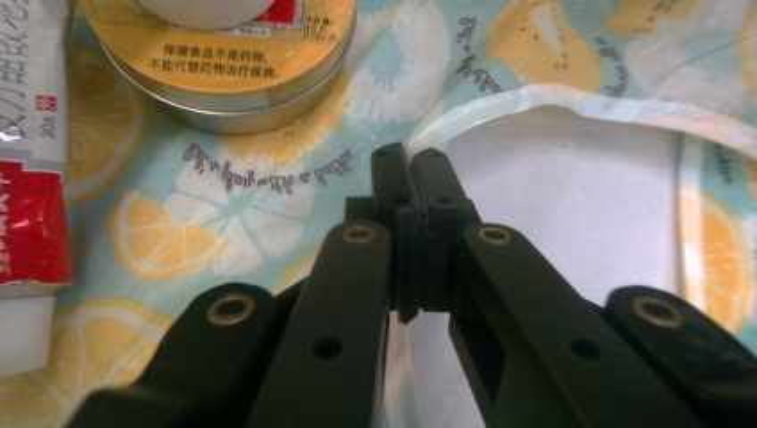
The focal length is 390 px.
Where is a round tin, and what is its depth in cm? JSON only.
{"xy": [238, 79], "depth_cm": 9.6}
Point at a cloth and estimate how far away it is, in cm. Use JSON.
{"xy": [645, 63], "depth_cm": 13.9}
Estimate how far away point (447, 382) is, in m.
0.105
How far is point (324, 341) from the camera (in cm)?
4.9
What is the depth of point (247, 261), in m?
0.106
